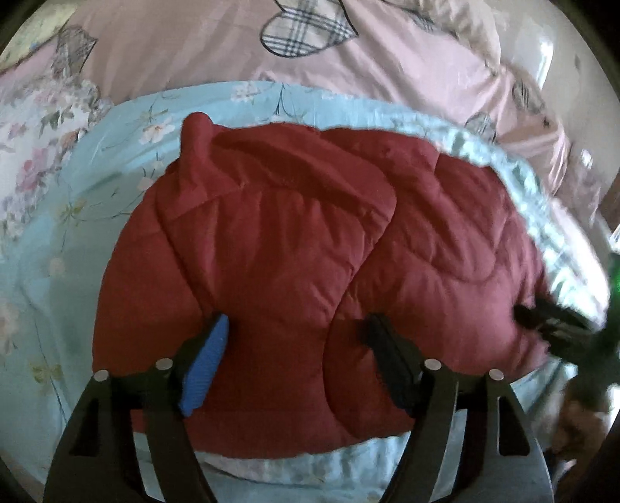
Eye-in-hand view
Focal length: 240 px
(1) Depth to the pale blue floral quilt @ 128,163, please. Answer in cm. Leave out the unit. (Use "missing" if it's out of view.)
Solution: 28.4
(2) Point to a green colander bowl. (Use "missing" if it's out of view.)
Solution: missing
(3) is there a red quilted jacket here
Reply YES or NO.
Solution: YES
